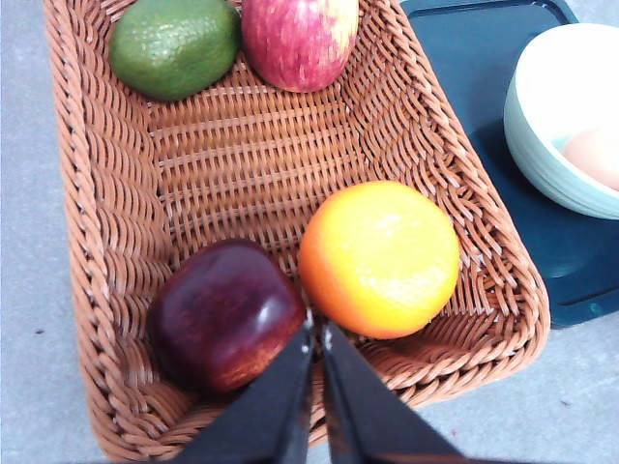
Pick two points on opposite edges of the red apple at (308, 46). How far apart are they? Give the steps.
Physical span: about 6.6 cm
Edges: (244, 46), (353, 46)
Apparent span = 353 - 244 = 109 px
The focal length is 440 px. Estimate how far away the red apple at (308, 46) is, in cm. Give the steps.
Distance = focal length * physical span / apparent span = 440 * 6.6 / 109 = 26.6 cm
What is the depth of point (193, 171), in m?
0.27
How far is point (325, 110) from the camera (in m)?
0.30
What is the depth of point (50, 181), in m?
0.26
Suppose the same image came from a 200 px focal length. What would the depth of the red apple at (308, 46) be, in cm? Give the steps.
Distance = focal length * physical span / apparent span = 200 * 6.6 / 109 = 12.1 cm
